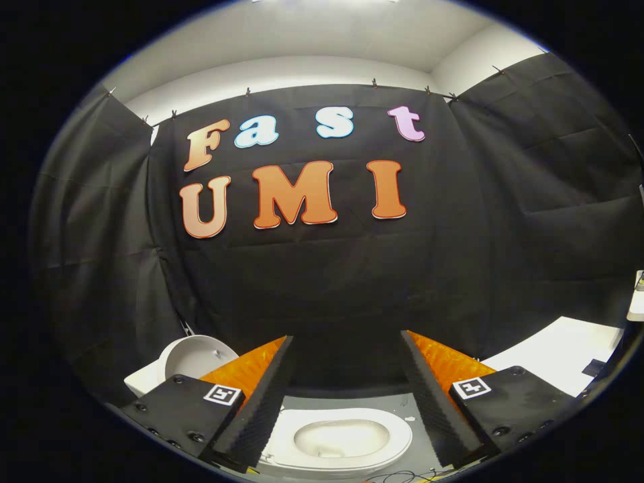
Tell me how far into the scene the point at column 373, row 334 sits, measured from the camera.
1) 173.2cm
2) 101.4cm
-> 2)
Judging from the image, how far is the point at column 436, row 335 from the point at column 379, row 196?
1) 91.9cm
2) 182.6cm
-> 1)
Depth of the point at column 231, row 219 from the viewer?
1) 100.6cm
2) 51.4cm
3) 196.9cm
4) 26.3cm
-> 1)
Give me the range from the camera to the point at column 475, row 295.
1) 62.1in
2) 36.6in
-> 2)
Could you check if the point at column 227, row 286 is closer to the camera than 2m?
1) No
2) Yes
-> 2)
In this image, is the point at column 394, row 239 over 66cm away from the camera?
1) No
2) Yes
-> 2)
